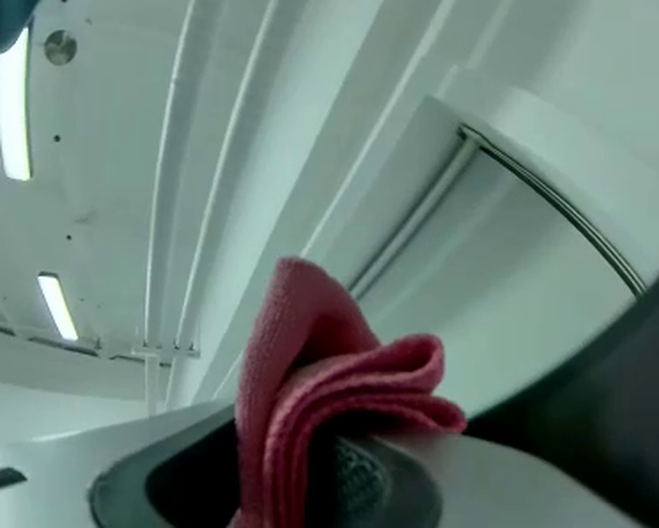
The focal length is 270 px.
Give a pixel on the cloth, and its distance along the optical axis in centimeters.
<312, 408>, 8.0 centimeters

